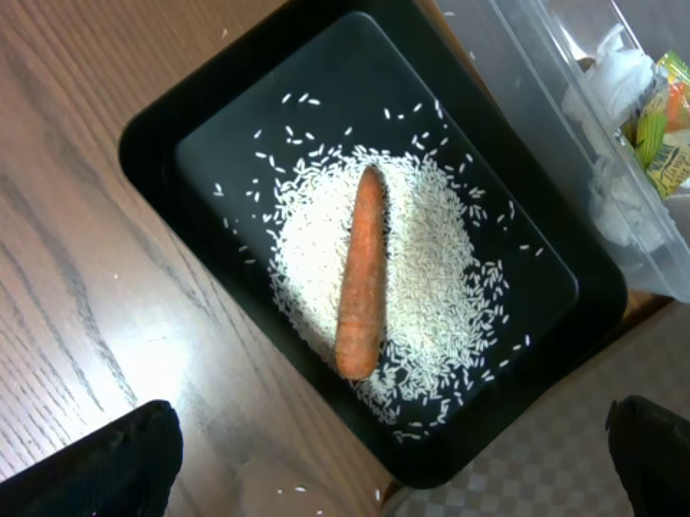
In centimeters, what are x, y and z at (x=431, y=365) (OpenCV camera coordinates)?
(5.8, 7.1, 30.8)

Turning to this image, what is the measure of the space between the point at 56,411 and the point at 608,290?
0.353m

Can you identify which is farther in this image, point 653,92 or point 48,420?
point 48,420

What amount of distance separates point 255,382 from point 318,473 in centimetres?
7.3

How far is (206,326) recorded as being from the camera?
30.2 cm

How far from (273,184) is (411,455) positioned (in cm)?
19.7

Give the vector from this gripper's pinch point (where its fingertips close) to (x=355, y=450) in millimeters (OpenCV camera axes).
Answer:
(-1, 93, 215)

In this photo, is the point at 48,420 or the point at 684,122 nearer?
the point at 684,122

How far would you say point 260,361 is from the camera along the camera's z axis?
30.5 cm

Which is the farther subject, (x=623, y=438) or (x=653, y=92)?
(x=653, y=92)

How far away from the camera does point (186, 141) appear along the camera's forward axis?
29.6cm

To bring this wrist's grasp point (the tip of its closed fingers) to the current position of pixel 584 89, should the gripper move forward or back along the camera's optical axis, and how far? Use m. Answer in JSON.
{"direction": "forward", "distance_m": 0.121}

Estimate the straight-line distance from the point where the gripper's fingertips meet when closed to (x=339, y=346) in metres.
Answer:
0.187

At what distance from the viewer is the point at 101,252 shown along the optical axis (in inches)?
11.73

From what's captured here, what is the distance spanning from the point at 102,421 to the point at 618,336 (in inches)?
13.74

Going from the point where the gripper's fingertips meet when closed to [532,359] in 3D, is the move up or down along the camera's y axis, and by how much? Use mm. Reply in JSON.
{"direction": "down", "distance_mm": 35}

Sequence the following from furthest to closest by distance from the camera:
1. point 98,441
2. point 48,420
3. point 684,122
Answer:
point 48,420 → point 684,122 → point 98,441

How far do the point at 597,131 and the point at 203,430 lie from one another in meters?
0.288

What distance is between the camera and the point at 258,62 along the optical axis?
11.20 inches

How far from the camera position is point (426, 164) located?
0.999 ft

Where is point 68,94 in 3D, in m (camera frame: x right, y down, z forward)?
(-0.165, -0.099, 0.295)

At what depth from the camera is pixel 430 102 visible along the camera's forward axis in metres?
0.305

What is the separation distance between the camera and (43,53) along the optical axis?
0.963ft

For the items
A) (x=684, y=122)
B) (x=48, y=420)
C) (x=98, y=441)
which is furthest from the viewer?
(x=48, y=420)

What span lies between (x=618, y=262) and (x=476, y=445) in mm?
152

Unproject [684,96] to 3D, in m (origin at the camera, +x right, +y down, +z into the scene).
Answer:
(0.209, -0.100, 0.266)

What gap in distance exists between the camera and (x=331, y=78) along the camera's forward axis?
0.301 metres
